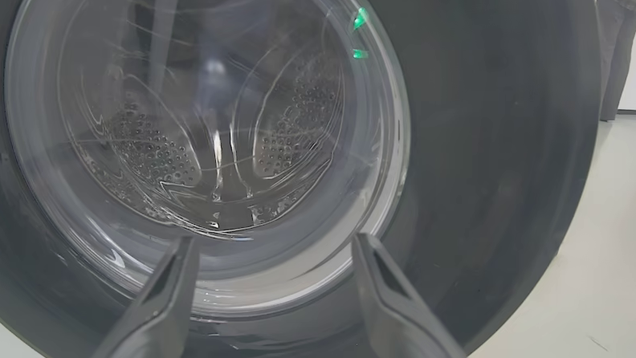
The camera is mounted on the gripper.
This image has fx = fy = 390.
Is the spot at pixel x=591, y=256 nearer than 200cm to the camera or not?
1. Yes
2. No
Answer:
1.
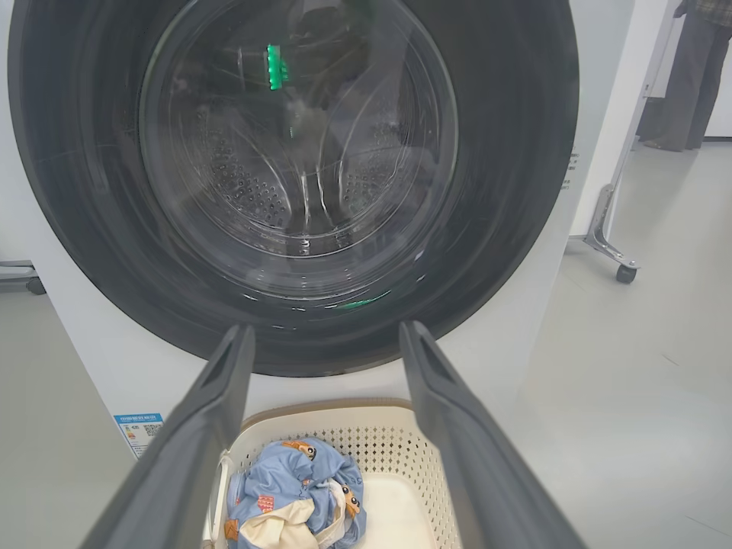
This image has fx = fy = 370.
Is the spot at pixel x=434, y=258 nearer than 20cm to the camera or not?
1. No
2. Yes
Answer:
1.
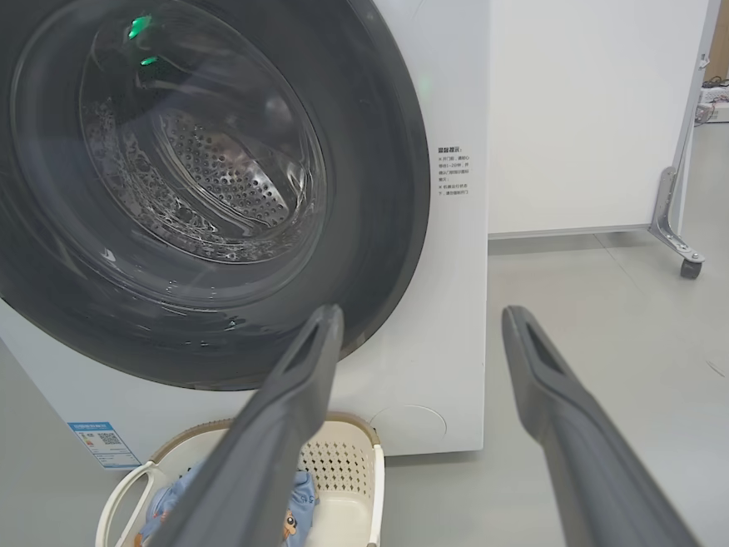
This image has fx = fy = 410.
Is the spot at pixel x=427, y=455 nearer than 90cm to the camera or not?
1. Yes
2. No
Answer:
1.
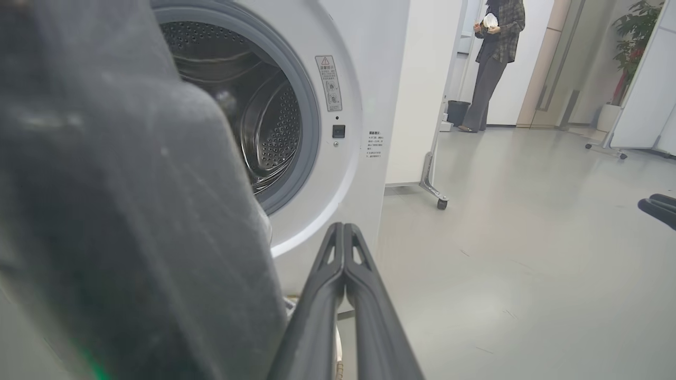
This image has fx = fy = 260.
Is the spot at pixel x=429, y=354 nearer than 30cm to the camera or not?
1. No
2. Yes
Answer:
1.
